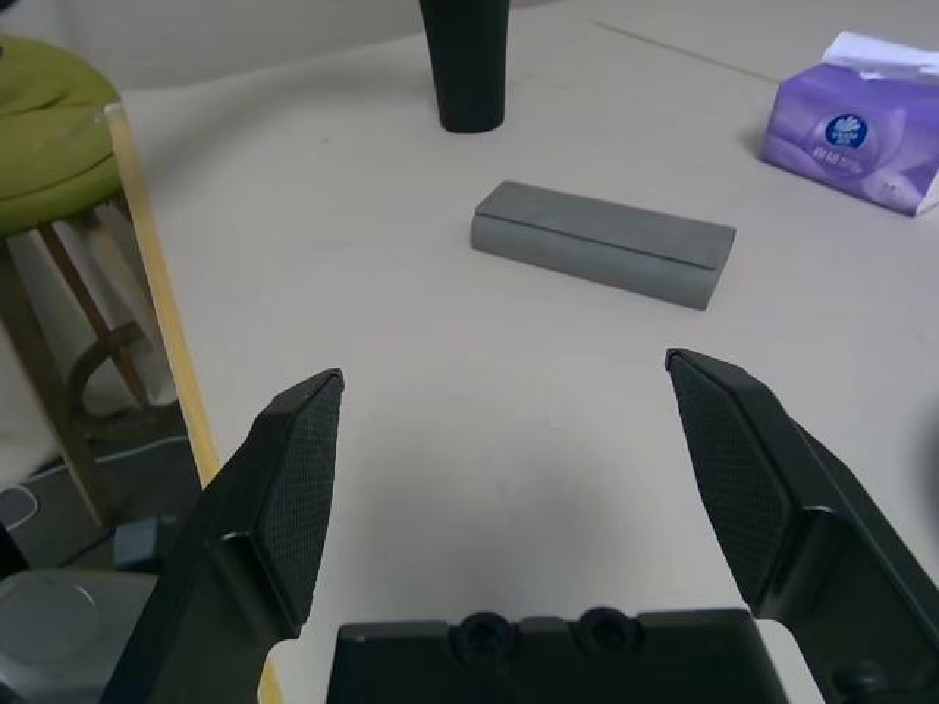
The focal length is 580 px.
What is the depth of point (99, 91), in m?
0.898
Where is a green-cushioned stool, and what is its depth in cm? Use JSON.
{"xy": [56, 157], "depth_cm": 72.4}
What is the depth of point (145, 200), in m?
0.481
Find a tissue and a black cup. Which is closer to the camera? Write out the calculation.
Tissue: at (853, 128), depth ≈ 38.6 cm
Black cup: at (467, 30), depth ≈ 47.0 cm
Depths: 38.6 < 47.0
Closer to the camera: tissue
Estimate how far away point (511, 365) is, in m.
0.311
